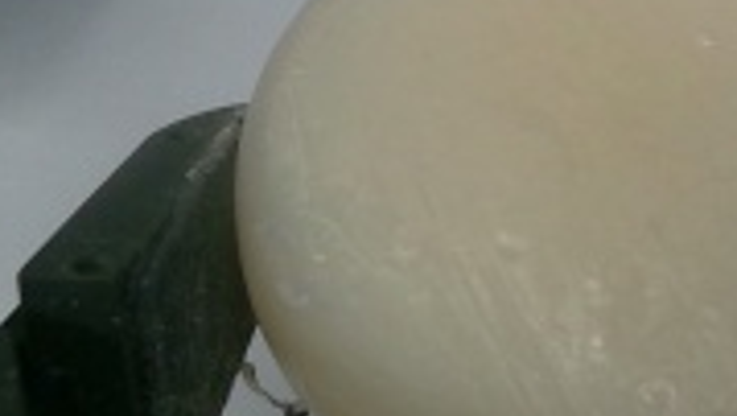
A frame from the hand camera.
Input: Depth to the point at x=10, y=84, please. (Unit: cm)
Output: 18.7 cm
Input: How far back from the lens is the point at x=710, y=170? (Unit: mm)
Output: 76 mm
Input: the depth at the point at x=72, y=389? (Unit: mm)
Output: 72 mm
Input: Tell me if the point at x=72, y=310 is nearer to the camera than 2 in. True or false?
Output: False
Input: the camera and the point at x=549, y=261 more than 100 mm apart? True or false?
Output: False
